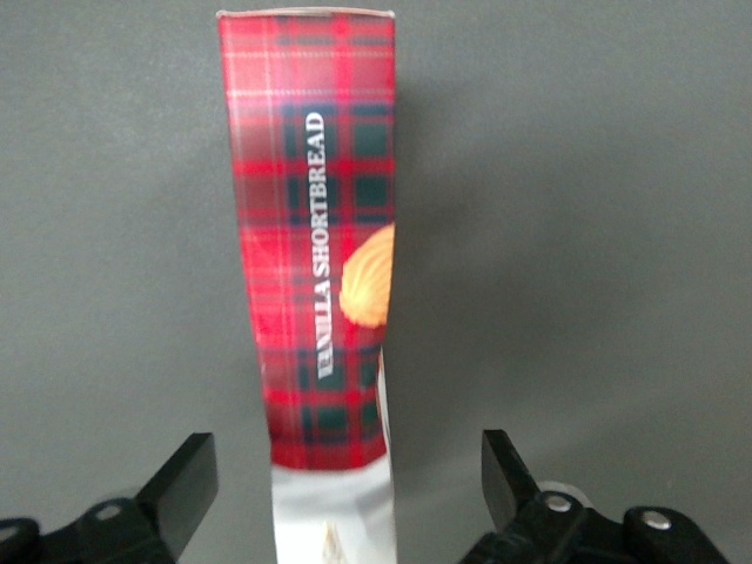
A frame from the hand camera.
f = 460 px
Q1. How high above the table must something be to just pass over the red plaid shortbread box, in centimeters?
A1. 10.0 cm

